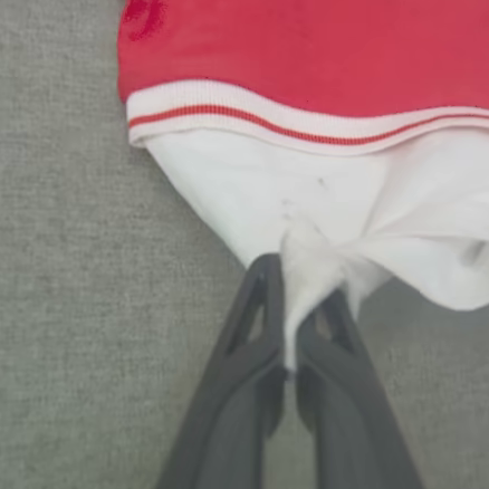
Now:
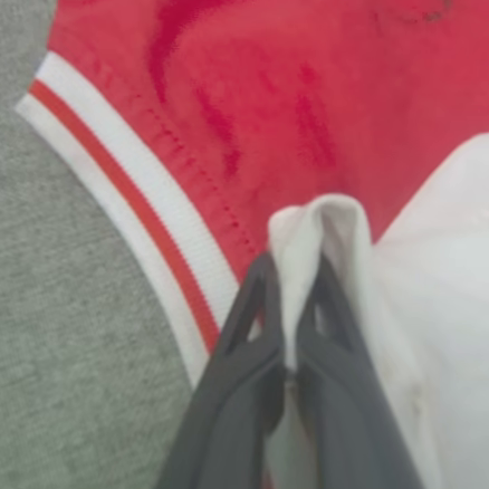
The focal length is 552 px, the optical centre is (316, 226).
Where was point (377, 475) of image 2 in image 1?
on the gripper
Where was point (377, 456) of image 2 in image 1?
on the gripper
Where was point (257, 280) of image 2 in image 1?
on the gripper
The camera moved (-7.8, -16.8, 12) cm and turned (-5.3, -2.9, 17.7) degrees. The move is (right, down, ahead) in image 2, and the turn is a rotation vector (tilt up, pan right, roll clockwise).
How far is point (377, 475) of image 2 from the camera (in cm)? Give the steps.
In image 1: it moves with the camera, so can't triangulate
Depth by eye: about 6.3 cm
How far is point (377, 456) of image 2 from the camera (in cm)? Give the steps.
In image 1: it moves with the camera, so can't triangulate
Depth by eye: about 6.5 cm
